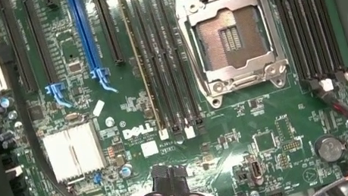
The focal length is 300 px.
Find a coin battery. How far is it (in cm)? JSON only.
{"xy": [327, 146], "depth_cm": 24.9}
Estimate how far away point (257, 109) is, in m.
0.256
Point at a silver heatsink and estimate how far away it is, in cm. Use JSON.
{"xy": [73, 151], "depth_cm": 25.7}
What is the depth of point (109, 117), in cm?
26.4
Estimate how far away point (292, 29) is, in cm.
24.8
